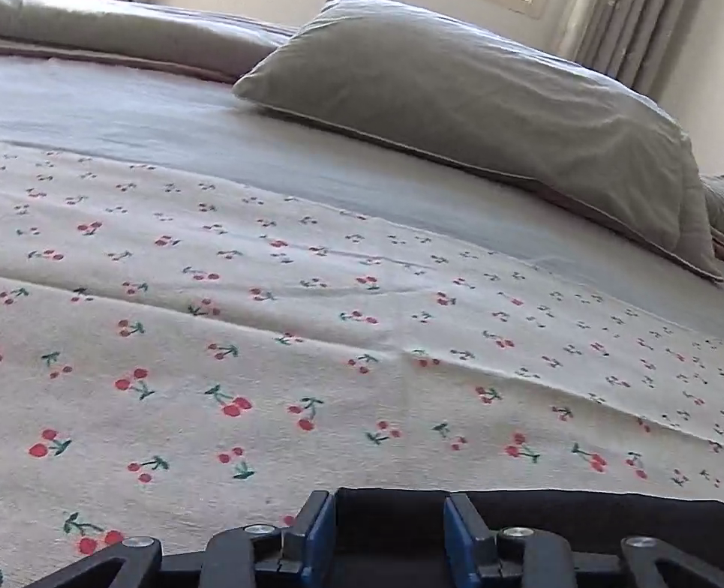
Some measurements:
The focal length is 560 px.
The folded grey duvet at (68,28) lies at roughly 31 inches from the camera.
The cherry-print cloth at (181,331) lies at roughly 9 inches from the camera.
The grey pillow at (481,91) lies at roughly 27 inches from the camera.
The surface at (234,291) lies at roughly 11 inches from the camera.
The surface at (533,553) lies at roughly 3 inches from the camera.
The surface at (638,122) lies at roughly 27 inches from the camera.
